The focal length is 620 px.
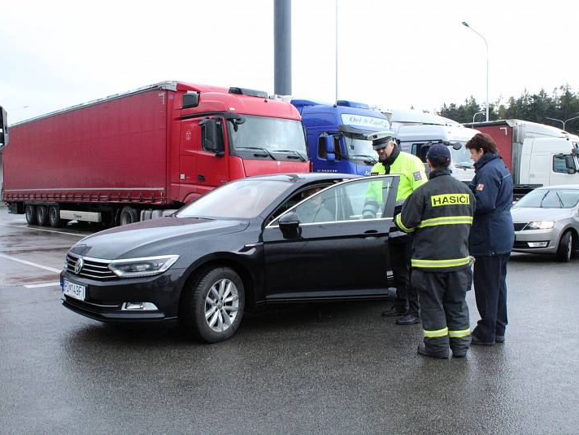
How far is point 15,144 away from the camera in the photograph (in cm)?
2267

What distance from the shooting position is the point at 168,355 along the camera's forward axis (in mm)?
5128

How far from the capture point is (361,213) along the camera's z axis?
638 cm

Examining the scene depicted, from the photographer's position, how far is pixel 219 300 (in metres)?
5.47

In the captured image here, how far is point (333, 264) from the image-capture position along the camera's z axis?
5996 millimetres

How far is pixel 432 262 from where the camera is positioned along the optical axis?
5.02 meters

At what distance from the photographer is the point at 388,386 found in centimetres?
438

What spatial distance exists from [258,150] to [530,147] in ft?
42.5

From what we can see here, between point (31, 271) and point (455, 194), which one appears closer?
point (455, 194)

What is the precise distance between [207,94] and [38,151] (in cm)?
988

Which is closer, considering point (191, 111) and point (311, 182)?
point (311, 182)

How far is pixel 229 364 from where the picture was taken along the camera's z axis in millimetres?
4880

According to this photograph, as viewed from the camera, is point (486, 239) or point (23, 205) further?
point (23, 205)

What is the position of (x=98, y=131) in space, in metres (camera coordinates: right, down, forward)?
(-5.12, -2.30, 16.77)

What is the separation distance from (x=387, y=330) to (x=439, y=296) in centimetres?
109

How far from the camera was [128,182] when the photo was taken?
49.9 ft

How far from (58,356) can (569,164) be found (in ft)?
63.7

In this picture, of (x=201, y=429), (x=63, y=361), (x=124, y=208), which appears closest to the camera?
(x=201, y=429)

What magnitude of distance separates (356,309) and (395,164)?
165 centimetres

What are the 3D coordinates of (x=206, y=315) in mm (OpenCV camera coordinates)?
(-715, 848, 5398)

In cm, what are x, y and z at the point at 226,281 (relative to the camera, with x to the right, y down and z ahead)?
(-56, 57, 553)

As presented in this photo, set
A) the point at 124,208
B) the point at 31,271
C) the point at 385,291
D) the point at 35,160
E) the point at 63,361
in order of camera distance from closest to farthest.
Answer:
the point at 63,361 < the point at 385,291 < the point at 31,271 < the point at 124,208 < the point at 35,160

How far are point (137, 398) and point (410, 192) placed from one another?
3.68 m
